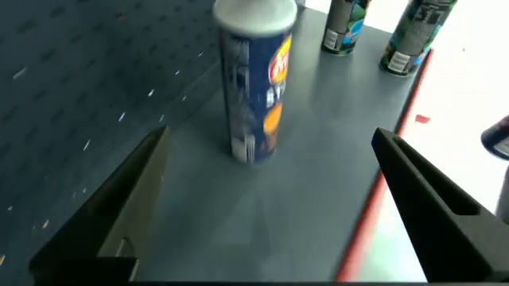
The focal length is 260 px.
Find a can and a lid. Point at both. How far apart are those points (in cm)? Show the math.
Can: pixel (339, 32), depth ~ 47.5 cm
Lid: pixel (262, 18), depth ~ 20.6 cm
Difference across the image ~ 18.7 cm
Depth difference = 47.5 - 20.6 = 26.9 cm
Total distance = sqrt(difference across the image**2 + depth difference**2) = sqrt(18.7**2 + 26.9**2) = 32.8 cm
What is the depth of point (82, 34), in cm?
24.0
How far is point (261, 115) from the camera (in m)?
0.286
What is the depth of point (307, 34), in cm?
57.0
